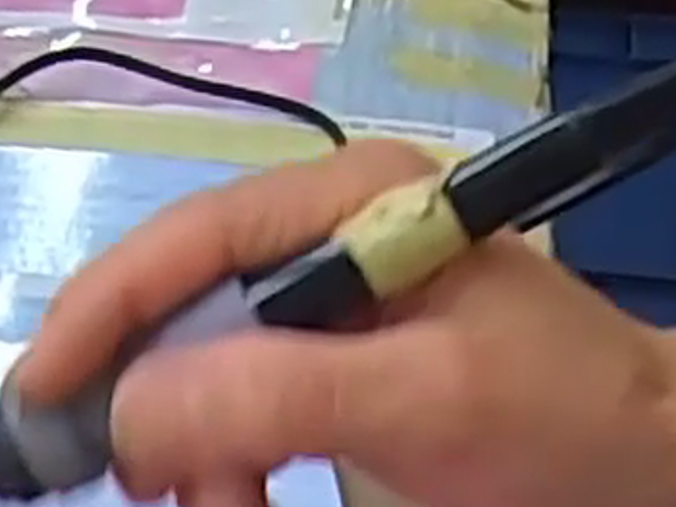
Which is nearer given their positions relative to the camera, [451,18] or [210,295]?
[210,295]

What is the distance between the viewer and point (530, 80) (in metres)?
0.48

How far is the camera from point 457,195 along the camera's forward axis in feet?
0.83

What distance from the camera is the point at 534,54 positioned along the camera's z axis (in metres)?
0.49

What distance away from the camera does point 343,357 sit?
9.45 inches

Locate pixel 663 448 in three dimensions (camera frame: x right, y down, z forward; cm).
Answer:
(5.9, 3.5, 26.8)

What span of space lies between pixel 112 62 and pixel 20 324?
10.3cm

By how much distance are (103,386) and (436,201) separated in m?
0.06

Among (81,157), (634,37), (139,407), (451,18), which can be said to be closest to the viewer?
(139,407)

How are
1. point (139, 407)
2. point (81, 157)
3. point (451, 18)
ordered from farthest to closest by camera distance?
point (451, 18) → point (81, 157) → point (139, 407)

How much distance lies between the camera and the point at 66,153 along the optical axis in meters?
0.44

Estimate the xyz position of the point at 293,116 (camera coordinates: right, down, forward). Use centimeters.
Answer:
(-1.4, -4.3, 45.3)

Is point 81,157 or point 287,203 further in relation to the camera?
point 81,157

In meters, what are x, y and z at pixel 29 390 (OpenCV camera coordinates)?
(-0.051, 0.023, 0.239)

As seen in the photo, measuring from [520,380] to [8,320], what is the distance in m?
0.20

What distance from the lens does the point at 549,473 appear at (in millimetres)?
256

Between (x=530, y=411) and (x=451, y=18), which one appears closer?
(x=530, y=411)

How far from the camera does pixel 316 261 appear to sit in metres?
0.25

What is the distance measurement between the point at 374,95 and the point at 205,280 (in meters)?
0.22

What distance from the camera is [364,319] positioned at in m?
0.25

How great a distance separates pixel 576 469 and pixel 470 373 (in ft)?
0.10

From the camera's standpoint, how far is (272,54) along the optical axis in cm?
46.7

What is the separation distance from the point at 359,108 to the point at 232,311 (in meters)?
0.22
